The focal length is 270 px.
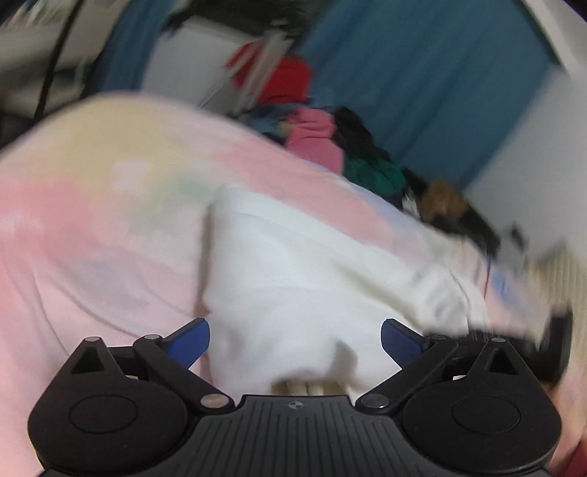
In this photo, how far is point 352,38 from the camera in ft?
4.137

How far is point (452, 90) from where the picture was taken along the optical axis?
4.833ft

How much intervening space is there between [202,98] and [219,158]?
1409mm

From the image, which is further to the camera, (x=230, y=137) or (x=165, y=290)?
(x=230, y=137)

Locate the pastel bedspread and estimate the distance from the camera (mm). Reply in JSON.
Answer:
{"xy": [92, 206], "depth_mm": 254}

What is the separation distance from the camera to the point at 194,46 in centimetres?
124.5

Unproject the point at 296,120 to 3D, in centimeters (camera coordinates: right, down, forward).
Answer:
(0.4, -76.1, 139.7)

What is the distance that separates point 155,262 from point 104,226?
7.8 centimetres

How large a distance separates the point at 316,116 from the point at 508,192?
63.16 inches

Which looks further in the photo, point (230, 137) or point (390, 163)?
point (390, 163)

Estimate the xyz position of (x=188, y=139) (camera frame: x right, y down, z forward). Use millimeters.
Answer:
(-202, -218, 452)

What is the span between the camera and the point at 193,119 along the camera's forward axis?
509 millimetres

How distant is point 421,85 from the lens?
58.24 inches

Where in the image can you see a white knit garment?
[294,272]

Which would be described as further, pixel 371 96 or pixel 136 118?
pixel 371 96

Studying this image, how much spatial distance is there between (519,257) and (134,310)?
6.960 feet

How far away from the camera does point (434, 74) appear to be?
4.634 feet

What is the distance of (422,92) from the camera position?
151.3 cm

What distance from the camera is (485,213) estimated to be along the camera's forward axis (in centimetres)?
181.7
